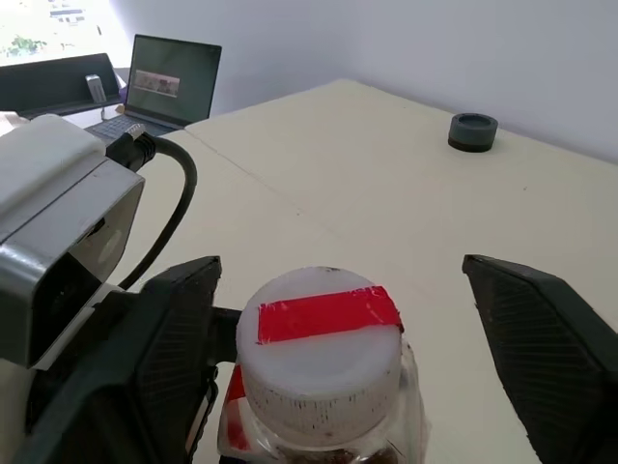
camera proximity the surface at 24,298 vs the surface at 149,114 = surface at 24,298
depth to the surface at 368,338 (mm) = 81
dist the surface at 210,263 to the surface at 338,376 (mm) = 39
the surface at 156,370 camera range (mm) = 63
